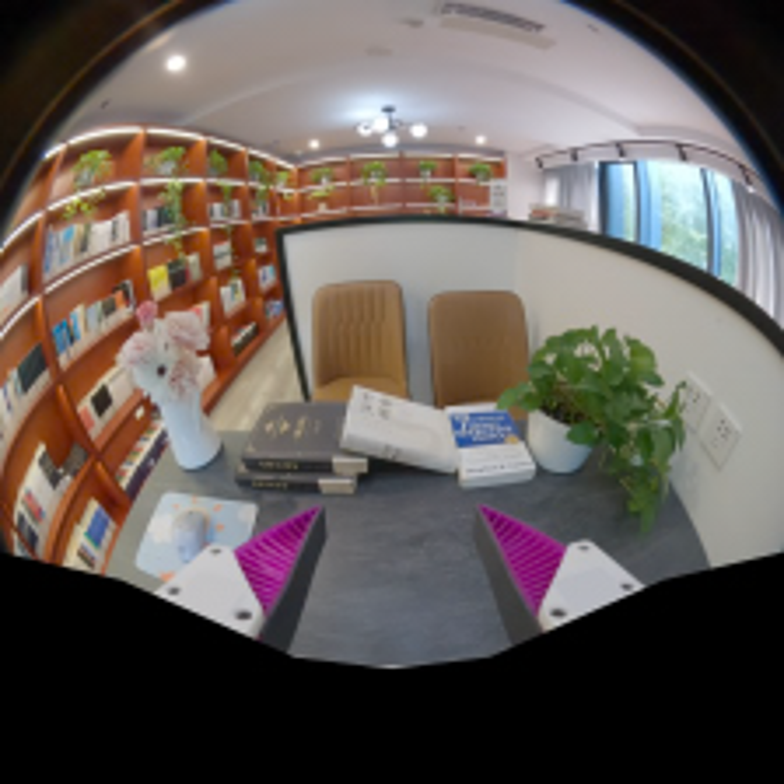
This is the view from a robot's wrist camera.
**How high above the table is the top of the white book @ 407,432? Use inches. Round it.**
4

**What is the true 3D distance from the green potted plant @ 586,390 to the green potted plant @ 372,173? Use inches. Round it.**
182

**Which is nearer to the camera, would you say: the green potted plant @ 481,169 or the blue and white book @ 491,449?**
blue and white book

